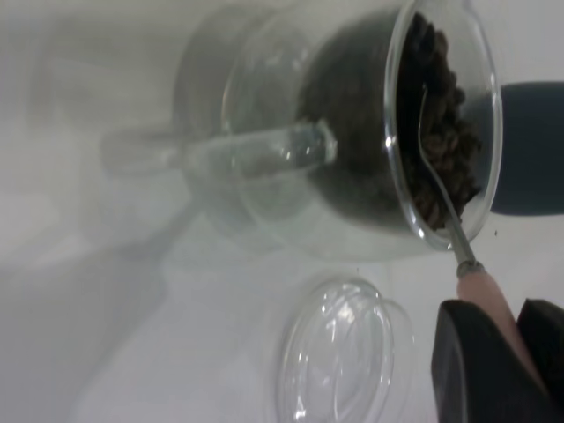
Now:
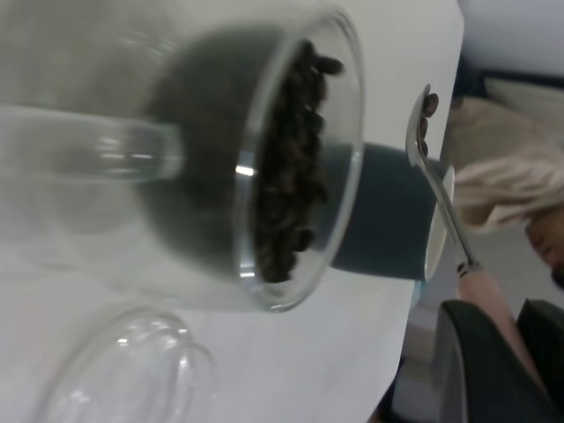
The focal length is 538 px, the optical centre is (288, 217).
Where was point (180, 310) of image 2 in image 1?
[366, 278]
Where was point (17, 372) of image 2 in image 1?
[252, 342]
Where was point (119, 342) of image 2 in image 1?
[321, 310]
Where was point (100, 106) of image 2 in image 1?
[264, 120]
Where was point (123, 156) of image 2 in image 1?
[292, 154]
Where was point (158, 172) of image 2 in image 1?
[322, 159]
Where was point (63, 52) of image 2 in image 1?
[229, 86]
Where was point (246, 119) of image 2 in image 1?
[382, 97]
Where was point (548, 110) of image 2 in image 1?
out of view
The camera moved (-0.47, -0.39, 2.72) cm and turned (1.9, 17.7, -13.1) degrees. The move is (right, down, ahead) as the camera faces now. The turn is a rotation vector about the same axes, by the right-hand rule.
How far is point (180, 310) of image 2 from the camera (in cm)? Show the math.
Match in image 1: (366, 278)
Lens distortion: small
With the camera's turn undone = (366, 278) rotated by (-1.9, -17.7, 13.1) degrees = (182, 294)
Shift in y = 294 − 310 = -16 px
Pixels from centre = 294 − 217 = 77 px
Depth = (focal length × move down − pixels from centre × move ahead) ÷ shift = (538 × (-0.39) − 77 × 2.72) ÷ (-16) = (-209.82 − 209.44) ÷ (-16) = -419.26 ÷ (-16) = 26.2 cm
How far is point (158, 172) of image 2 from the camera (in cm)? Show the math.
Match in image 1: (322, 159)
Lens distortion: small
With the camera's turn undone = (322, 159) rotated by (-1.9, -17.7, 13.1) degrees = (165, 166)
Shift in x = 165 − 158 = 7 px, too small to triangulate
Depth by eye ≈ 13.1 cm
